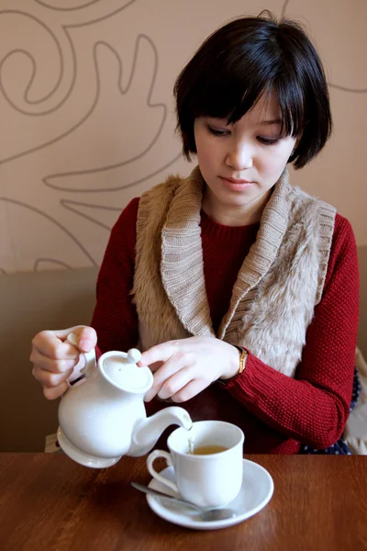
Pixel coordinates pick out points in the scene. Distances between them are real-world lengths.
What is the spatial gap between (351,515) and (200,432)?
21 centimetres

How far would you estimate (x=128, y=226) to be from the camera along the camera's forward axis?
1199 millimetres

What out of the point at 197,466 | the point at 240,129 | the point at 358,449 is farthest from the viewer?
the point at 358,449

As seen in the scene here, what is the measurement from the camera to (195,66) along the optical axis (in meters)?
1.00

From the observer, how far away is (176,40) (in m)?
1.36

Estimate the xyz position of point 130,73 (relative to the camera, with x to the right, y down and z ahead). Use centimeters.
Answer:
(-13, -48, 138)

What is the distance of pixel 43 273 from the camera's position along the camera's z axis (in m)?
1.51

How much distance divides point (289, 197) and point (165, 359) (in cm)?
50

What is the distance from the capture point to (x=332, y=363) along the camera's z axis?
1048mm

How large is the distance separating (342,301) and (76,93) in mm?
810

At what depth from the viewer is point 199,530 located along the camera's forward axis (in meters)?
0.68

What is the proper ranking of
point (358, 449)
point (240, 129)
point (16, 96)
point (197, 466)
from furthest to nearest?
point (16, 96) → point (358, 449) → point (240, 129) → point (197, 466)

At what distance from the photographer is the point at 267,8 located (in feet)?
4.36

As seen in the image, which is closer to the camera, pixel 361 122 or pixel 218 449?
pixel 218 449

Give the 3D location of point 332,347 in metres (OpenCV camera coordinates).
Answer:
(0.27, 0.13, 1.05)

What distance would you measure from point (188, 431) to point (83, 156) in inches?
35.0

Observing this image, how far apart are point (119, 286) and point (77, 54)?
1.96ft

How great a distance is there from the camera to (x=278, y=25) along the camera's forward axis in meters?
1.02

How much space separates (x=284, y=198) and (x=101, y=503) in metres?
0.66

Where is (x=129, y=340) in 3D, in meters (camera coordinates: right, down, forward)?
(-0.11, 0.14, 1.21)

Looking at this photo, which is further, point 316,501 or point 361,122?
point 361,122

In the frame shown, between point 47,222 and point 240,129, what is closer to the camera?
point 240,129

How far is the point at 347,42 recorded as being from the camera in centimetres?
134
